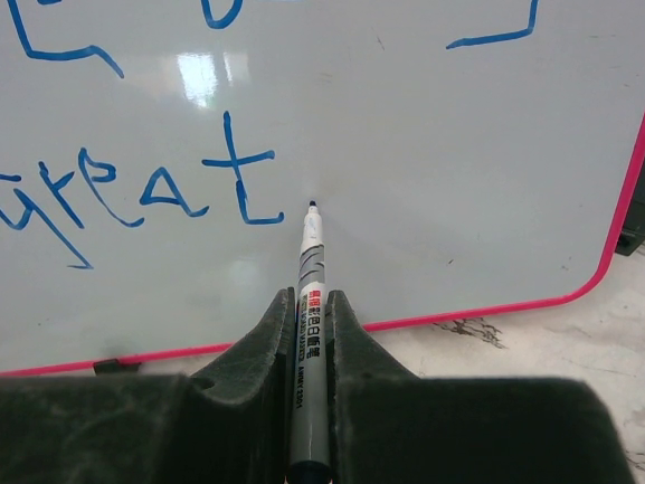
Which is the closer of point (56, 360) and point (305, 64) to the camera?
point (305, 64)

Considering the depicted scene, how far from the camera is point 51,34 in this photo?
16.0 centimetres

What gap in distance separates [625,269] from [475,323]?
10.2cm

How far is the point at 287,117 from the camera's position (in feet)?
0.580

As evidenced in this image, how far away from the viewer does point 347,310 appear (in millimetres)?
125

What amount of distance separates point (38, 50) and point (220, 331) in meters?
0.156

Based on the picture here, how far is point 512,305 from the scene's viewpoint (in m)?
0.236

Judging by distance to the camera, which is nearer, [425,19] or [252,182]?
[425,19]

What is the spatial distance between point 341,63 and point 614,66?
4.11 inches

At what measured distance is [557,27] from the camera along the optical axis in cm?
15.6

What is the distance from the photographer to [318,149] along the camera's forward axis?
0.185m

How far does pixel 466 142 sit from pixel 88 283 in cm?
19.7

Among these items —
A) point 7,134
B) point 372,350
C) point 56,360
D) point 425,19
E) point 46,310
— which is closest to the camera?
point 372,350

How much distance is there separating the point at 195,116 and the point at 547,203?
0.160 meters

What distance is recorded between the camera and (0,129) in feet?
0.592

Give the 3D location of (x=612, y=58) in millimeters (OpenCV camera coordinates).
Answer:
(110, -69, 161)

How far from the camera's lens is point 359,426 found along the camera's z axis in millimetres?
32

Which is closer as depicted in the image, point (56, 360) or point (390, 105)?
point (390, 105)

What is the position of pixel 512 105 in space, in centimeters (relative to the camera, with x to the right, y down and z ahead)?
(7.6, -5.5, 17.2)

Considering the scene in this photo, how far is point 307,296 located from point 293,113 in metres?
0.077

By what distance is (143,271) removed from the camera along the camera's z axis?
8.80 inches

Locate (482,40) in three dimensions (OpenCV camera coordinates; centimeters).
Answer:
(5.9, -7.4, 15.9)

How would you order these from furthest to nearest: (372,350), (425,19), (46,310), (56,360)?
1. (56,360)
2. (46,310)
3. (425,19)
4. (372,350)
